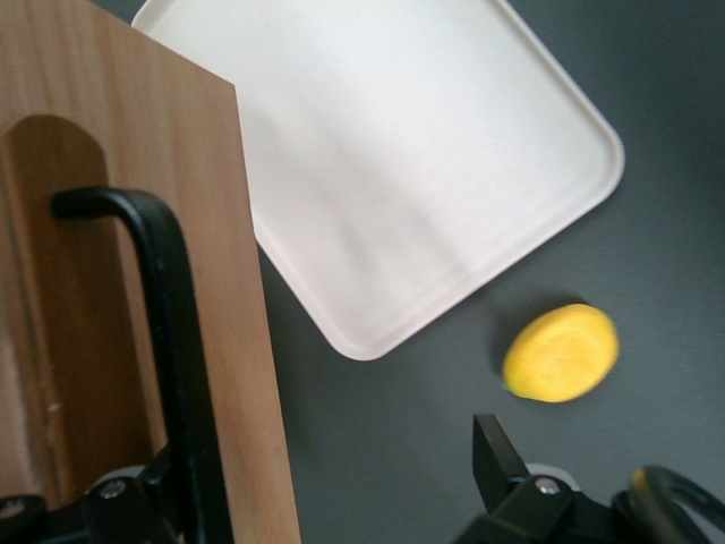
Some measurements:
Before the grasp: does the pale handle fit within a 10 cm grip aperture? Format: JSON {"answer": null}
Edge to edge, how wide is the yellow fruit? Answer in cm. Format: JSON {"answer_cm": 6.0}
